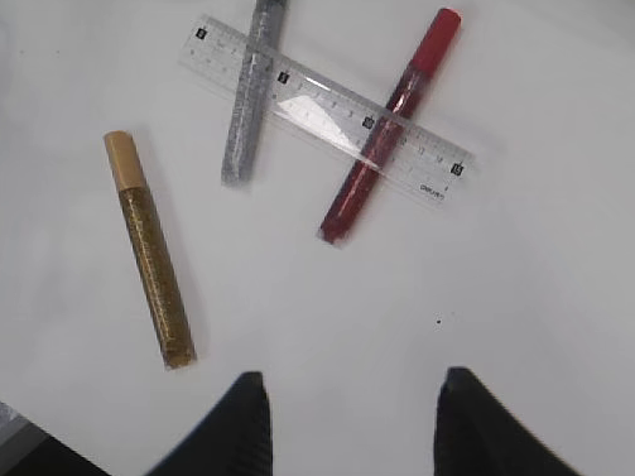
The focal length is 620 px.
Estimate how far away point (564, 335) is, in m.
0.305
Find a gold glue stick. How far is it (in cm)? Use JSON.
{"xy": [154, 263], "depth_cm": 32.6}
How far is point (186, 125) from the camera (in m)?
0.339
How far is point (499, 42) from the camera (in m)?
0.314
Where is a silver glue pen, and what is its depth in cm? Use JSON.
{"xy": [269, 13], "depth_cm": 32.0}
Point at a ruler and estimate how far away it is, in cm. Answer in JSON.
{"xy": [426, 167], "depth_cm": 30.4}
